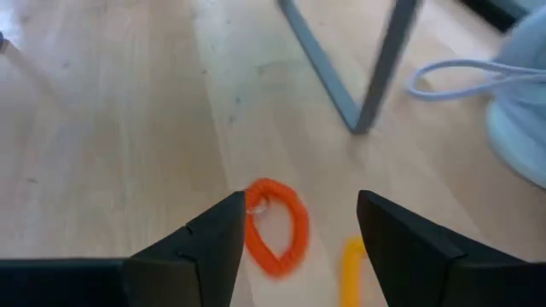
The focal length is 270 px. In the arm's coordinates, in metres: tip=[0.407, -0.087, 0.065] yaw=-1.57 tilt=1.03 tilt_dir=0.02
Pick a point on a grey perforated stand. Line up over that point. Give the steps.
Grey perforated stand: pixel (359, 118)
Spot straight below the gripper: (296, 253)
Gap right in the image ≈ 0.048 m
Gap up in the image ≈ 0.086 m
Image right, in the arm's axes = (cos(yaw), sin(yaw)) = (cos(-1.57), sin(-1.57)) = (0.001, -1.000)
Image up, in the arm's axes = (-sin(yaw), cos(yaw)) = (1.000, 0.001)
Move = gap right * image right + gap up * image up = 0.048 * (0.001, -1.000) + 0.086 * (1.000, 0.001) = (0.086, -0.048) m
Target = tip + move = (0.407, -0.087) + (0.086, -0.048) = (0.493, -0.135) m
Distance to move = sqrt(0.086^2 + (-0.048)^2) = 0.098 m
Lined up to begin with (within 0.02 m)? 0.098 >= 0.02, so no
